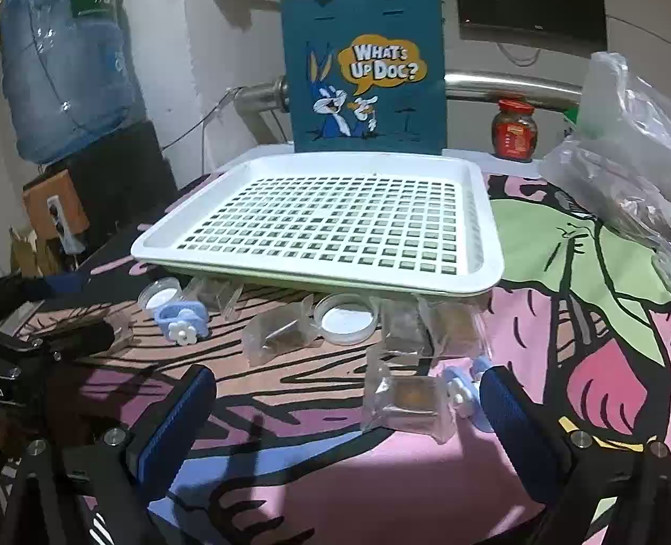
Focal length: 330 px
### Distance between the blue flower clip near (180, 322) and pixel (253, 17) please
It's about 30.1 inches.

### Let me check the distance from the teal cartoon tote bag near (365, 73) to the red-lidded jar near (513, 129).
They're about 10.2 inches apart.

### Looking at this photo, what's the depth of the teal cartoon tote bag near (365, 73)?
17.9 inches from the camera.

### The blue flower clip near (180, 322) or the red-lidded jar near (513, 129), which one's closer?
I'd say the blue flower clip.

